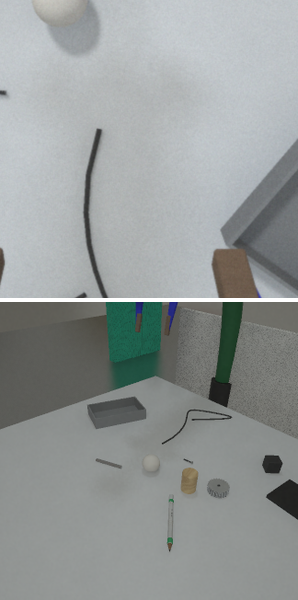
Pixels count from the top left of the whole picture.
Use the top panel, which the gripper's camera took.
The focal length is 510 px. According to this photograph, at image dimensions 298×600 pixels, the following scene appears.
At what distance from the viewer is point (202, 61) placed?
42.1 cm

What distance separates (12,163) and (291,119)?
0.795 ft

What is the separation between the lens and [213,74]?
1.389 ft

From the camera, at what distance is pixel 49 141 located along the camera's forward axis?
0.436 metres

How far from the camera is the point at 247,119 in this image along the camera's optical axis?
1.421 ft

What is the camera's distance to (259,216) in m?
0.452

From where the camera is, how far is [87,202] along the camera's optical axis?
1.460 feet

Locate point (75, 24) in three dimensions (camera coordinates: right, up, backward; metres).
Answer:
(-0.060, 0.102, -0.412)

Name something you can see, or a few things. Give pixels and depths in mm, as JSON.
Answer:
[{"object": "ball", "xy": [59, 0], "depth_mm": 366}]

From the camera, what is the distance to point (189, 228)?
0.457 metres

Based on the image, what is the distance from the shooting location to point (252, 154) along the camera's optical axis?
441mm

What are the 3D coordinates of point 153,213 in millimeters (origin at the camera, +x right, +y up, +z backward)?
(4, -57, -453)
